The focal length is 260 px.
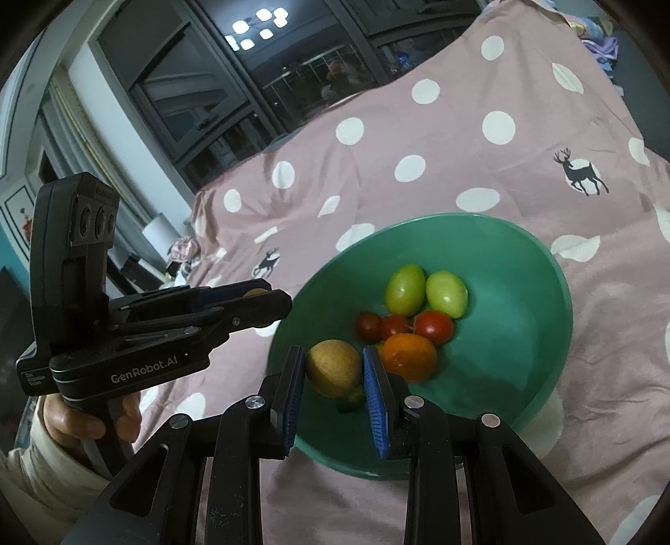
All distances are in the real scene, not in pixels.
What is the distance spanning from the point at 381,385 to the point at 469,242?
164 mm

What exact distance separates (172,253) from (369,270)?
0.881 meters

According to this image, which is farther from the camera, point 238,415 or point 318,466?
point 318,466

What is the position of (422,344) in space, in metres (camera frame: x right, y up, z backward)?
(0.064, -0.041, -0.172)

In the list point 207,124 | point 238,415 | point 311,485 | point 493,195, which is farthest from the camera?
point 207,124

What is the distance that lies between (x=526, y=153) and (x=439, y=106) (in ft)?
0.671

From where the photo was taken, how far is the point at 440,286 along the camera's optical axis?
213 mm

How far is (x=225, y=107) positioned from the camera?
39.80 inches

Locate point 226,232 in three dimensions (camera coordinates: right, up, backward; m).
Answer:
(-0.329, 0.168, -0.742)

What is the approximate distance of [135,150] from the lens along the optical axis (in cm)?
106.0

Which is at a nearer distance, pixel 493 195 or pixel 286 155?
pixel 493 195

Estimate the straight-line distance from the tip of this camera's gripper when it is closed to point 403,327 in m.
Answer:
0.103

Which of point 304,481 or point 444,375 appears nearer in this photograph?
point 304,481

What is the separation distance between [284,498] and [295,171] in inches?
25.27

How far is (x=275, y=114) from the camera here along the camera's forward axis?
1.050 meters

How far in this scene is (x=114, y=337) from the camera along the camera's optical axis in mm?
93

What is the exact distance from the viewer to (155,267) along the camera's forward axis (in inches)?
54.95

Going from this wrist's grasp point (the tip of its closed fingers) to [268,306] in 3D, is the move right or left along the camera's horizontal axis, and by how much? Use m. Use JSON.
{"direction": "left", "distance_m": 0.040}

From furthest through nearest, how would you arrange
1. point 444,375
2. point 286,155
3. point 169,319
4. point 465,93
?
point 286,155 → point 465,93 → point 444,375 → point 169,319

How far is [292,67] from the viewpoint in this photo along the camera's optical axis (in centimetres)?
94.5

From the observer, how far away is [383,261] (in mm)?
249

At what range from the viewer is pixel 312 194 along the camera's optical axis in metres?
0.612

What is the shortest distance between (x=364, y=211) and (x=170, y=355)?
42.4cm

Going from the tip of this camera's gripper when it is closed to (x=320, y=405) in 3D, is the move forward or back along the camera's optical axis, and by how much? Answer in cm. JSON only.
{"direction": "forward", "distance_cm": 6.4}

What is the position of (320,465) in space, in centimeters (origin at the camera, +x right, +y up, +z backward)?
(-1.0, -13.6, -16.3)

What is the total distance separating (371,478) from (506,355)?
0.140 m

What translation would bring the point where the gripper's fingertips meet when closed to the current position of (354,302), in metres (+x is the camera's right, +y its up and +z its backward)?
(0.021, 0.021, -0.128)
